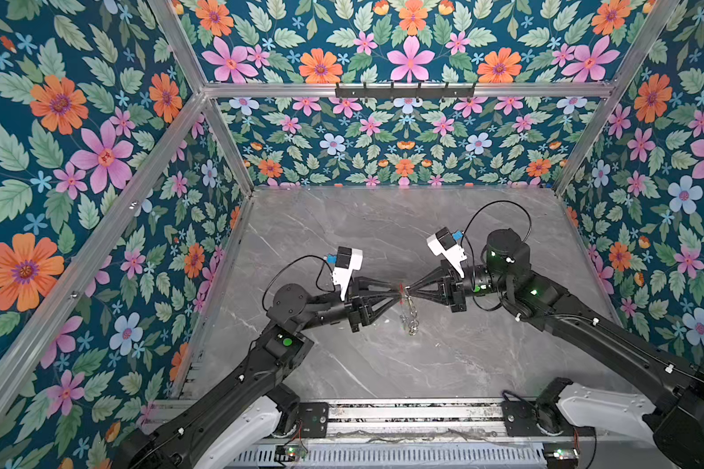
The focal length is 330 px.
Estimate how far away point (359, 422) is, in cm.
76.7
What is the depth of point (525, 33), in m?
0.840
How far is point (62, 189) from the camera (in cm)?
57.1
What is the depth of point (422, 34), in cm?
84.4
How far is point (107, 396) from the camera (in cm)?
66.4
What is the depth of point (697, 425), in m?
0.388
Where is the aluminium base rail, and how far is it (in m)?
(380, 419), 0.768 m
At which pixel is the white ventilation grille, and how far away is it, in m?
(247, 458), 0.715 m
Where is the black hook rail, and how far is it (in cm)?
(446, 92), 93.8 cm
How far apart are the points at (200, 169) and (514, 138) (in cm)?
101.6
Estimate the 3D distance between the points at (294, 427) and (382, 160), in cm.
83.1
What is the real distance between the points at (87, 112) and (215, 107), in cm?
40.1
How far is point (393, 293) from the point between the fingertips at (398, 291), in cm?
2.3
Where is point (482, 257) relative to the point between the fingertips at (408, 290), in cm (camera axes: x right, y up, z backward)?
13.7, 6.7, 2.4
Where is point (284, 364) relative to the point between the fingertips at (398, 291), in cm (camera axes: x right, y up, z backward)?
-19.8, -11.1, 6.7
